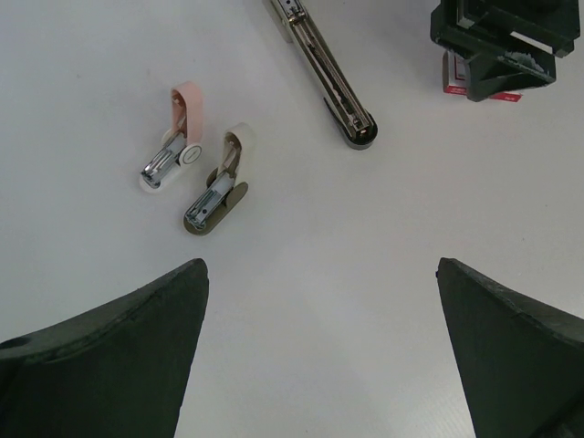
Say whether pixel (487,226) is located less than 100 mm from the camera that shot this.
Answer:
No
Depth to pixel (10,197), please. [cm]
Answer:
About 39.7 cm
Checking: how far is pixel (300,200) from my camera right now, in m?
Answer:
About 0.357 m
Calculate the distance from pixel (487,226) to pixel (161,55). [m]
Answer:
About 0.356 m
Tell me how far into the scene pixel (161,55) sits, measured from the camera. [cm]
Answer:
About 40.8 cm
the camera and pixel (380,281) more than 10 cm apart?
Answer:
Yes
